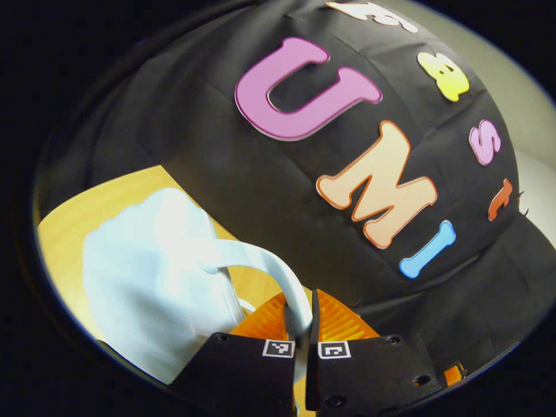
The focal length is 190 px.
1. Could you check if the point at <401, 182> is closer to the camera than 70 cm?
Yes
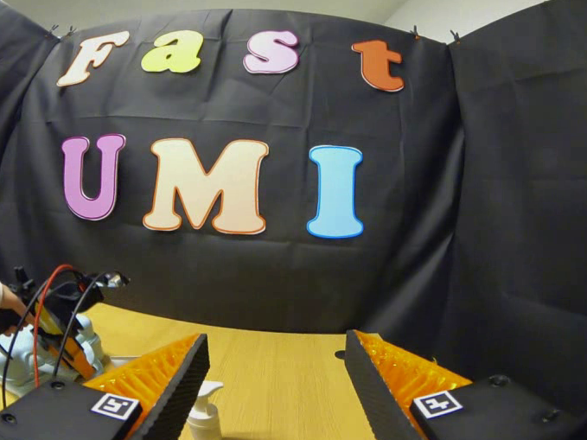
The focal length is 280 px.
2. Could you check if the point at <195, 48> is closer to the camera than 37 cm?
No
